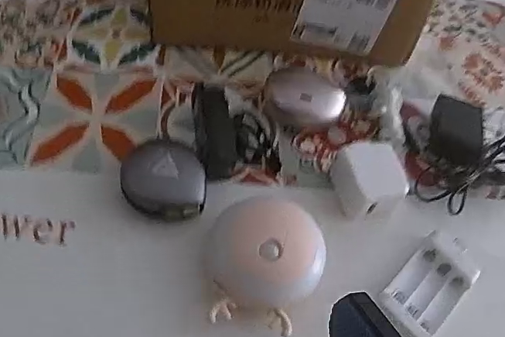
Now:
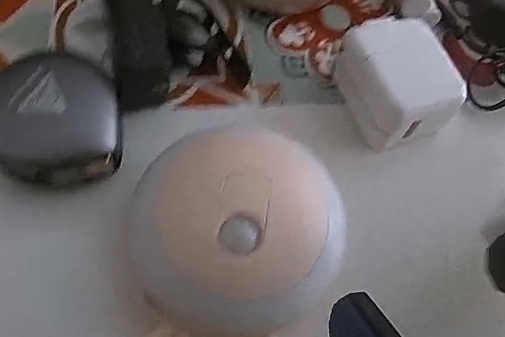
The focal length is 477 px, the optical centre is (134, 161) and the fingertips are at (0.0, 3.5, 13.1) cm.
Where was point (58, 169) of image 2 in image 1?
[169, 209]
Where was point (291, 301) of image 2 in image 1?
[294, 293]
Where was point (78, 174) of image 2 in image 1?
[179, 213]
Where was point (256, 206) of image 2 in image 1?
[280, 237]
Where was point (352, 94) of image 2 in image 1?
[339, 185]
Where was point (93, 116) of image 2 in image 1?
[194, 183]
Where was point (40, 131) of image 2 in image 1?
[162, 187]
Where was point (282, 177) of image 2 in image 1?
[295, 226]
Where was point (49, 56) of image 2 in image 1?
[163, 142]
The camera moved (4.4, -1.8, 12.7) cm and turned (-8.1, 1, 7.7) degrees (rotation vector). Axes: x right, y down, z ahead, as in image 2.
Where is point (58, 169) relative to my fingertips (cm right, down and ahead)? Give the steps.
Same point in image 1: (169, 209)
Lens distortion: small
Corrected for the turn = (169, 209) rotated by (8.1, -1, -7.7) degrees = (162, 137)
Shift in x = 162 - 58 = 104 px
Pixels from centre = 162 - 134 = 28 px
Depth = (focal length * move right - pixels from centre * move ahead) / shift = (477 * 4.4 - 28 * 12.7) / 104 = (2098.8 - 355.6) / 104 = 1743.2 / 104 = 16.8 cm
Right of the camera = (x - centre x) * depth / focal length = (58 - 134) * 16.8 / 477 = -2.7 cm
Down from the camera = (y - centre y) * depth / focal length = (169 - 161) * 16.8 / 477 = 0.3 cm
From the fingertips = (right, down, depth) - fingertips = (-2.7, 0.3, 16.8) - (0.0, 3.5, 13.1) = (-2.7, -3.2, 3.7) cm
Would closing now pinch that exact spot? no
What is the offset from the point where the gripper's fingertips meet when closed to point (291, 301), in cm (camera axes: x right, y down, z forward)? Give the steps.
Same point in image 1: (294, 293)
Lens distortion: large, but it has little effect on this depth
Corrected for the turn = (294, 293) rotated by (8.1, -1, -7.7) degrees = (292, 201)
Shift in y = 201 - 301 = -100 px
Pixels from centre = 201 - 161 = 40 px
Depth = (focal length * move down - pixels from centre * move ahead) / shift = (477 * (-1.8) - 40 * 12.7) / (-100) = (-858.6 - 508) / (-100) = -1366.6 / (-100) = 13.7 cm
Right of the camera ~ 4.9 cm
Down from the camera ~ 4.3 cm
From the fingertips = (right, down, depth) - fingertips = (4.9, 4.3, 13.7) - (0.0, 3.5, 13.1) = (4.9, 0.8, 0.6) cm
Would closing now pinch that exact spot? maybe
